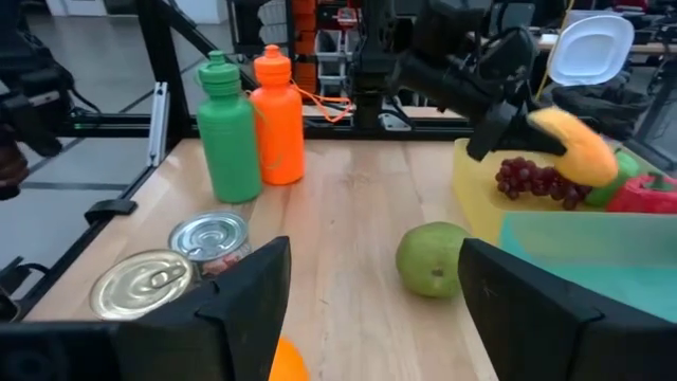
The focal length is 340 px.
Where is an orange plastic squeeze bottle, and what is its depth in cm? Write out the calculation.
Position in the image: (276, 96)
Edge pixels: (267, 45), (288, 184)
Apparent size = √((288 - 267)² + (184 - 45)²) = 141 px
Actual size ≈ 19.6 cm
Depth = focal length · actual size / apparent size = 340 · 19.6 / 141 = 47.3 cm
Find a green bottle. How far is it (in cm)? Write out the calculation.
Position in the image: (224, 111)
Edge pixels: (213, 52), (240, 201)
Apparent size = √((240 - 213)² + (201 - 52)²) = 151 px
Actual size ≈ 19.4 cm
Depth = focal length · actual size / apparent size = 340 · 19.4 / 151 = 43.7 cm
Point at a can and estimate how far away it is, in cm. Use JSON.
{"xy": [151, 278], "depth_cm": 31.3}
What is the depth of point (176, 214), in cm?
46.1
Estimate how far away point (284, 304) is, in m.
0.095
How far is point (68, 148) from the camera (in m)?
2.354
